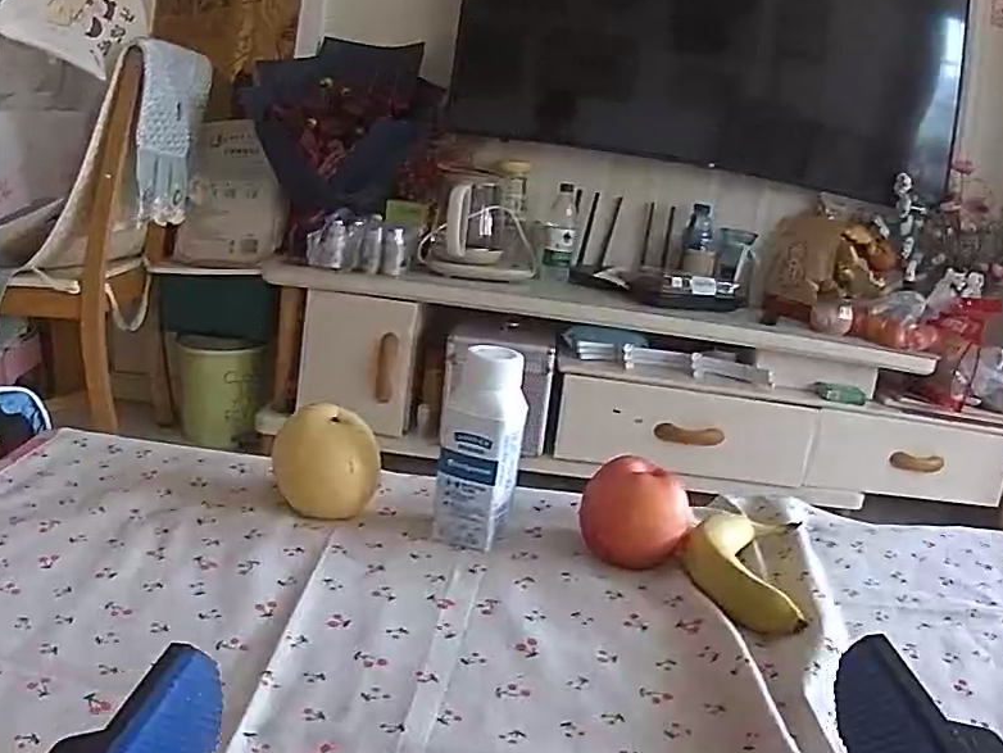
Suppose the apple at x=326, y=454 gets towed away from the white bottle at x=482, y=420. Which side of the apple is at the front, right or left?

left

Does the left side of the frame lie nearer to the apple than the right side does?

yes

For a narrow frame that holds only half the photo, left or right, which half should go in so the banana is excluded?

left

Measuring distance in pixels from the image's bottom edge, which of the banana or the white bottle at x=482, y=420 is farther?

the white bottle

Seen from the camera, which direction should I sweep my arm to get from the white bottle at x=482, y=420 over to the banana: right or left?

right

